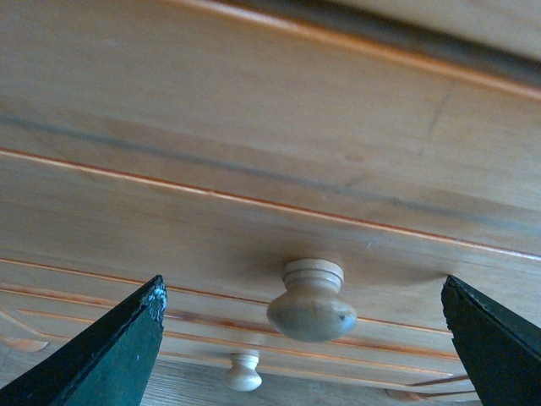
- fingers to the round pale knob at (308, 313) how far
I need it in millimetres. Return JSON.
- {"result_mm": 14}
